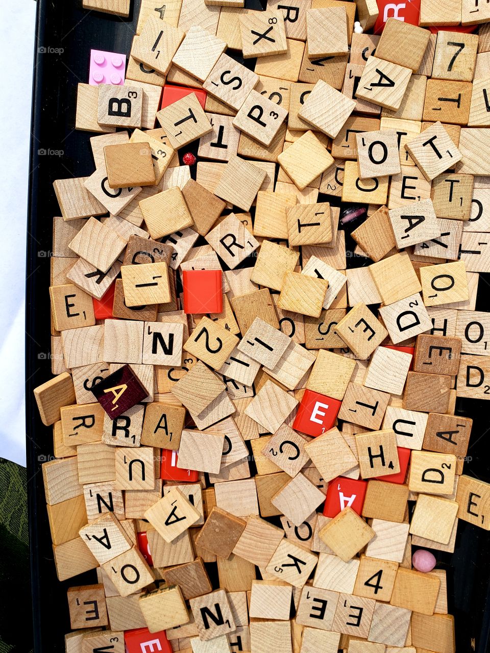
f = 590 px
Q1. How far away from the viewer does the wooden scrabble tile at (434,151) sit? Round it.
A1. It's 25 centimetres away.

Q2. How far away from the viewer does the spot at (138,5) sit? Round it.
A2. It's 26 centimetres away.

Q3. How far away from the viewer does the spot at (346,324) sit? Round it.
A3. It's 25 centimetres away.

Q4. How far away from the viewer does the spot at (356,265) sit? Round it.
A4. It's 26 centimetres away.

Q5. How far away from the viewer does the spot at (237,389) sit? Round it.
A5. It's 26 centimetres away.

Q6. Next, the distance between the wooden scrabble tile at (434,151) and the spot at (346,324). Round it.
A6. That's roughly 8 centimetres.

